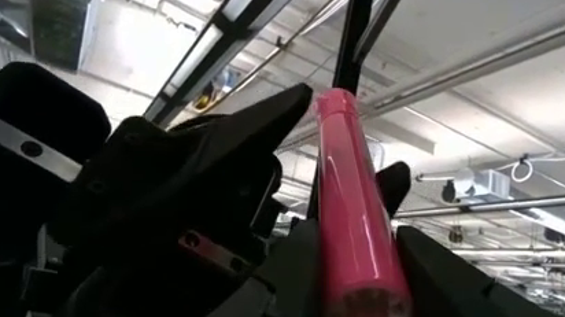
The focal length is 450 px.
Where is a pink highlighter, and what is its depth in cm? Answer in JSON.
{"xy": [368, 301], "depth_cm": 8.6}
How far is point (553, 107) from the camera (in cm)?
340.3
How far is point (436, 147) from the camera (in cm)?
444.1
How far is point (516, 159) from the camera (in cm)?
430.9
